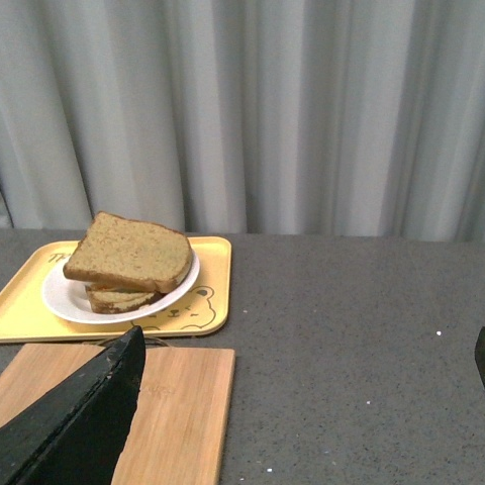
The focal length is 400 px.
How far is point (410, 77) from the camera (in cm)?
59.3
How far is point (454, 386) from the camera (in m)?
0.422
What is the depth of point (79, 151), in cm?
66.5
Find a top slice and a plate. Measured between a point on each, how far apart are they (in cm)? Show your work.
Top slice: at (125, 253), depth ≈ 50.7 cm
Plate: at (63, 295), depth ≈ 51.3 cm
Gap across the image ≈ 10.0 cm
Depth gap = 51.3 - 50.7 = 0.6 cm
Straight-line distance = √(gap across the image² + depth gap²) = √(10.0² + 0.6²) = 10.0 cm
